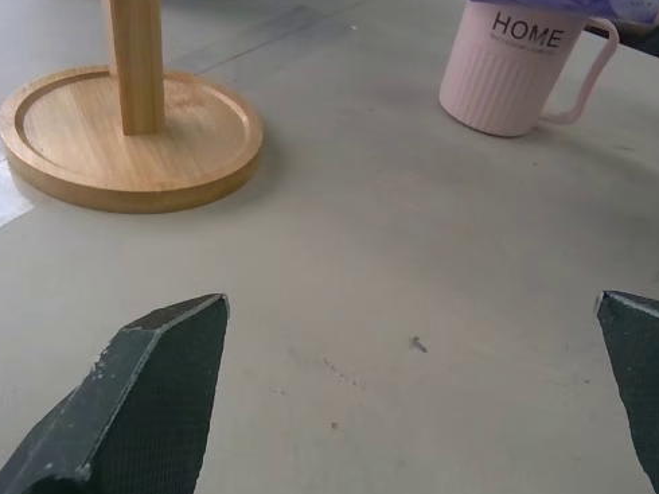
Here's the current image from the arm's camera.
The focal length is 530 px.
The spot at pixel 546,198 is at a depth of 30 centimeters.
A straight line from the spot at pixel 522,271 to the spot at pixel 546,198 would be 8 centimeters long.
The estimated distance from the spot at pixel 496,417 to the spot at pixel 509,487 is 3 centimeters.
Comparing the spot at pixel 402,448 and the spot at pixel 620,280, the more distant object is the spot at pixel 620,280.
